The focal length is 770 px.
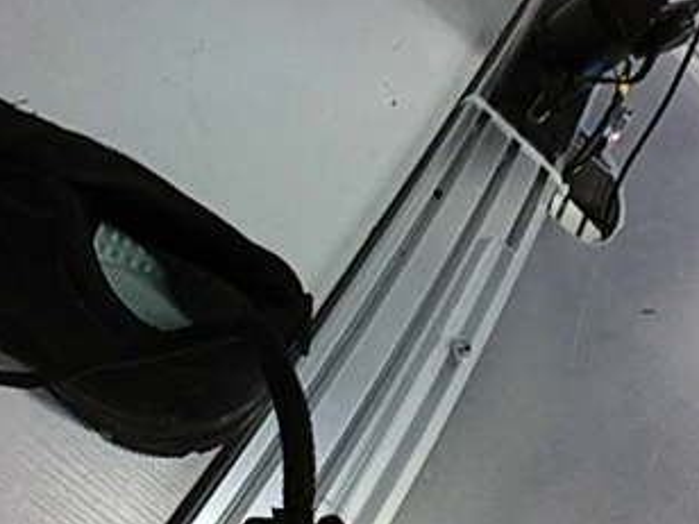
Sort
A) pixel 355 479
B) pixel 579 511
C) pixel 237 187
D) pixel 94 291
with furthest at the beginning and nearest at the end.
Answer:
1. pixel 579 511
2. pixel 237 187
3. pixel 355 479
4. pixel 94 291

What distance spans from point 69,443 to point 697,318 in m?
0.48

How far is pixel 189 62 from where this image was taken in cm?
42.9

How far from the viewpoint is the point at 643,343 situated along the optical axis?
1.778 feet

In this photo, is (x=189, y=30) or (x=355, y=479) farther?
(x=189, y=30)

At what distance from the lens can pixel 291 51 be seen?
0.47 m

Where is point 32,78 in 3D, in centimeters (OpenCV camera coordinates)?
(-16.7, -9.4, 37.4)

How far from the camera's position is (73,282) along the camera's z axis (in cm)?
26.5

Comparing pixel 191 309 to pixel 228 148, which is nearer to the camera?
pixel 191 309

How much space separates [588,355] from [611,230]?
10.7 centimetres

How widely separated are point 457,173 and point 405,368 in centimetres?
14.2

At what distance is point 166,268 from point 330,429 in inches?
5.03

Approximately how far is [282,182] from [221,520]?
0.626 ft

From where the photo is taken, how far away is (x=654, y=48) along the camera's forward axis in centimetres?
49.9

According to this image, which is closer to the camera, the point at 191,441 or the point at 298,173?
the point at 191,441

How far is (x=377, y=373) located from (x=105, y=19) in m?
0.25

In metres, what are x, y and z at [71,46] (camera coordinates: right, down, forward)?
(-0.152, -0.116, 0.392)

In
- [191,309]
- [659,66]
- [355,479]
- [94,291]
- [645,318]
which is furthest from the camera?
[659,66]

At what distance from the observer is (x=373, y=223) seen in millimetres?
464

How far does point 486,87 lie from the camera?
54.3 cm

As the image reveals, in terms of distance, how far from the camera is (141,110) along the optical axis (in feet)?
1.33

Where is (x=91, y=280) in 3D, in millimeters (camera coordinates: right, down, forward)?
(-92, 8, 267)

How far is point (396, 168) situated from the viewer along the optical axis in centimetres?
48.8
